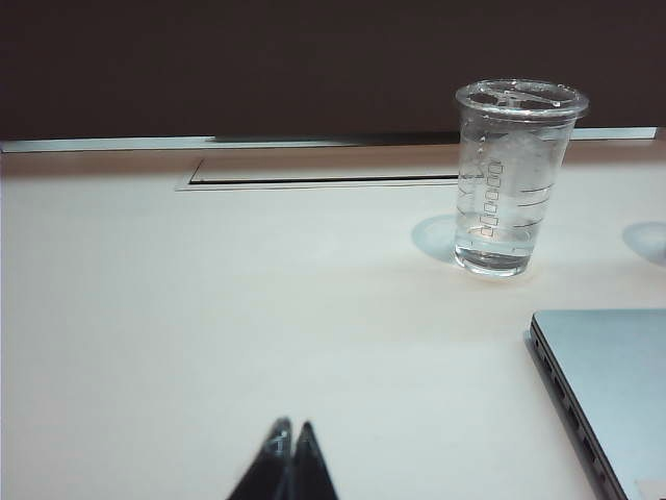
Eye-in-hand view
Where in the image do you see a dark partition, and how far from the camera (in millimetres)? column 260, row 63, 651 mm
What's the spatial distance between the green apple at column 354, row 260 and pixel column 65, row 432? can't see any green apple
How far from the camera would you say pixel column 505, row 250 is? 403 mm
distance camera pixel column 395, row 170 643 mm
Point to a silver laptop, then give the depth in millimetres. column 614, row 386, 275 mm
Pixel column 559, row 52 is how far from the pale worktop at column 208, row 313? 579 mm
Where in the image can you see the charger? no charger in this image
